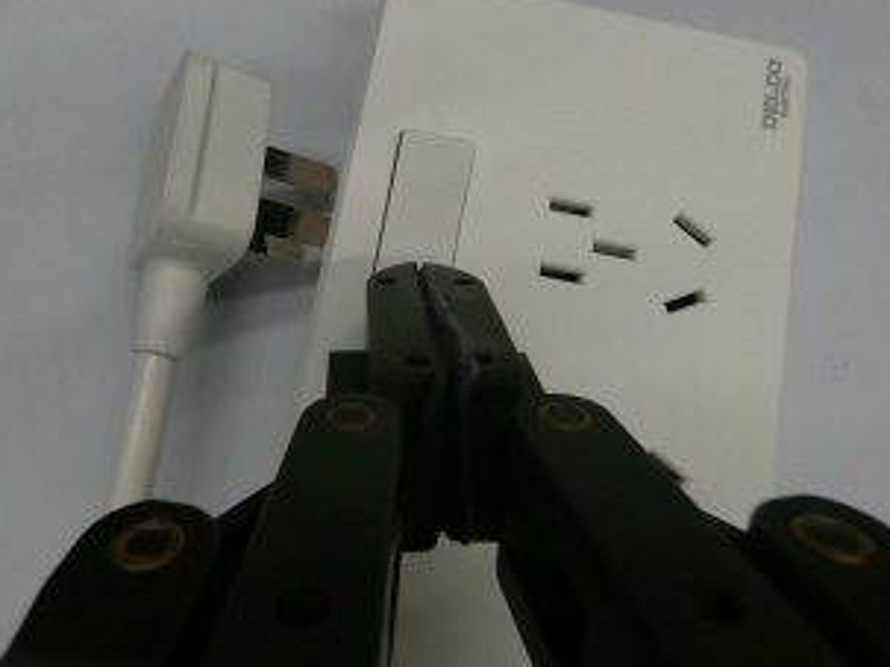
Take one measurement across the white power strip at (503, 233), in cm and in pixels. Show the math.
True size ≈ 8.4 cm
Edge pixels: (343, 200), (789, 292)
Size in the image = sqrt((789 - 343)^2 + (292 - 200)^2) = 455 px
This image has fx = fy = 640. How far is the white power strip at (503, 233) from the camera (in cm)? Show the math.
Distance from the camera = focal length * true size / size in the image = 640 * 8.4 / 455 = 11.8 cm
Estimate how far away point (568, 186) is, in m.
0.119
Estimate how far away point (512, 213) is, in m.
0.117
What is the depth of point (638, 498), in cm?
6.1
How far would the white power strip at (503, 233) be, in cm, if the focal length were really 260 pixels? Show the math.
Distance from the camera = focal length * true size / size in the image = 260 * 8.4 / 455 = 4.8 cm
